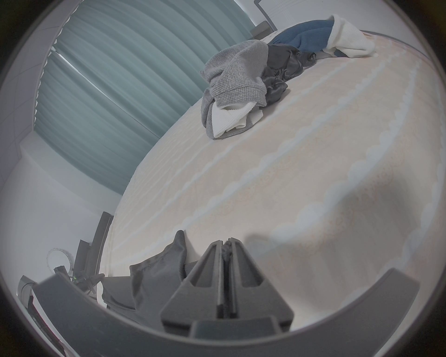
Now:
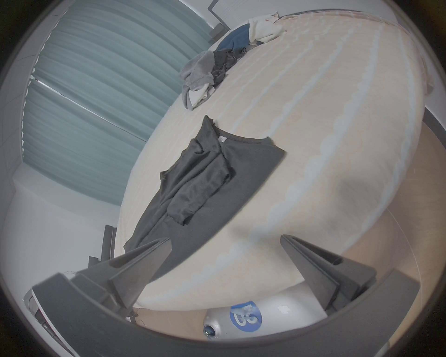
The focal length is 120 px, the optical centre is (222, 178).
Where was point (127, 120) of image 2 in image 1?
[141, 110]
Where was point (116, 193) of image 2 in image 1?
[119, 181]
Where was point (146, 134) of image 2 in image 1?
[159, 129]
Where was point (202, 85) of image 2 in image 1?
[243, 103]
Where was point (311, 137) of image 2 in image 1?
out of view
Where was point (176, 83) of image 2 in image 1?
[202, 79]
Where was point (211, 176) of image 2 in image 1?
out of view
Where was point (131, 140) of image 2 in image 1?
[143, 132]
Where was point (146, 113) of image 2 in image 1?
[163, 106]
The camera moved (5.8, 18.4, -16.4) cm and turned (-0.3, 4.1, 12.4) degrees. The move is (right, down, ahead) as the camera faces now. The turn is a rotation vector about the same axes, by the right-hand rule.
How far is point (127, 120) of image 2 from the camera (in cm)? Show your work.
Same point in image 1: (141, 110)
Lens distortion: too large to triangulate
Depth ~ 121.4 cm
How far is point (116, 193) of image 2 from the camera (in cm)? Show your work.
Same point in image 1: (119, 181)
Lens distortion: too large to triangulate
Depth ~ 179.0 cm
